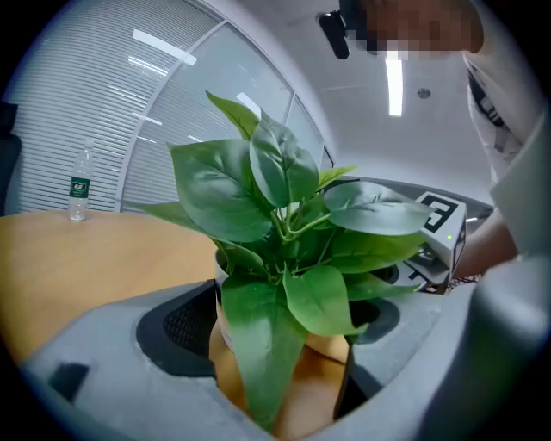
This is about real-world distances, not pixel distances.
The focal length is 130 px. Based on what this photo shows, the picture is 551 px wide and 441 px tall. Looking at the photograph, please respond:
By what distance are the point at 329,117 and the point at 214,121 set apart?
2527mm

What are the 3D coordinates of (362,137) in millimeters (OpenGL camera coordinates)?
(2086, 1973, -2556)

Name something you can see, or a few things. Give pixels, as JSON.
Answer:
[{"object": "water bottle", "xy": [79, 186]}, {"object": "flower pot", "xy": [223, 324]}]

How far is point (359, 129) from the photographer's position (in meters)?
2.486

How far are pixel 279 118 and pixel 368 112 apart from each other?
2.332 metres

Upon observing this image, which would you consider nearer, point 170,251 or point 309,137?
point 170,251

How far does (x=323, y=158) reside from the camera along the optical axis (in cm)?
235.3

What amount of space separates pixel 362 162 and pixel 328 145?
3.161 feet

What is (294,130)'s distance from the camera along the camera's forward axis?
1389 millimetres

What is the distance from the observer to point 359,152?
102.82 inches

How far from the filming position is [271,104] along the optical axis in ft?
3.416

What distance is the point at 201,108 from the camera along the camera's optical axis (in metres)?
0.620

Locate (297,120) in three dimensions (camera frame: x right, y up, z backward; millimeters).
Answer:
(260, 1238, -1413)

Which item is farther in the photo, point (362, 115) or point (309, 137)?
point (362, 115)

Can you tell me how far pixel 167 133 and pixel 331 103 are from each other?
3.066 m

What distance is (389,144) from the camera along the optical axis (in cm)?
215.9

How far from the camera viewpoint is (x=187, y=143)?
62.7cm
